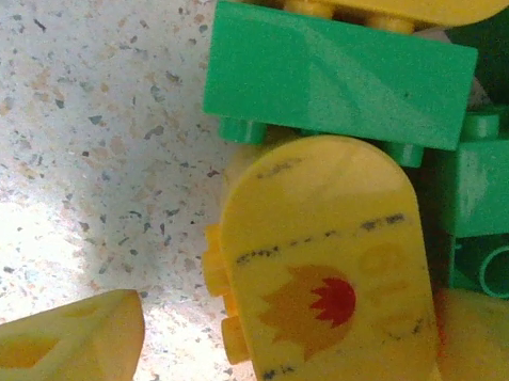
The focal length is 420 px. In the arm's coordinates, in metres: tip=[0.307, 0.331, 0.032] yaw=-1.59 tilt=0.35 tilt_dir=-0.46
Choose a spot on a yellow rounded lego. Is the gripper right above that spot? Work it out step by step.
Yellow rounded lego: at (327, 258)
Spot straight below the gripper: (286, 310)
Offset right in the image ≈ 0.006 m
Offset up in the image ≈ 0.017 m
Image right, in the arm's axes = (cos(yaw), sin(yaw)) = (cos(-1.59), sin(-1.59)) = (-0.019, -1.000)
Image up, in the arm's axes = (-sin(yaw), cos(yaw)) = (1.000, -0.019)
Move = offset right * image right + offset up * image up = 0.006 * (-0.019, -1.000) + 0.017 * (1.000, -0.019) = (0.017, -0.006) m
Target = tip + move = (0.307, 0.331) + (0.017, -0.006) = (0.324, 0.325) m
Length of the move = sqrt(0.017^2 + (-0.006)^2) = 0.018 m
Lined up (within 0.02 m)? 0.018 < 0.02, so yes
